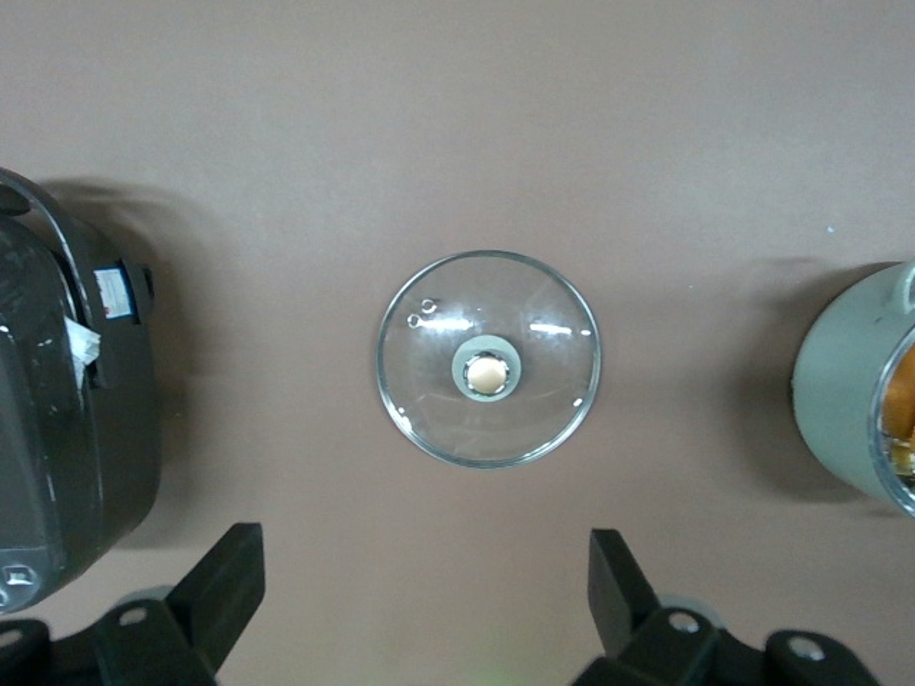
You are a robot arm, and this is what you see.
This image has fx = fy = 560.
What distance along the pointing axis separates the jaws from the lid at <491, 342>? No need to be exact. 16 in.
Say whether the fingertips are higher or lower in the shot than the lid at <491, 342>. Lower.
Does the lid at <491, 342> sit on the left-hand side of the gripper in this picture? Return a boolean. False
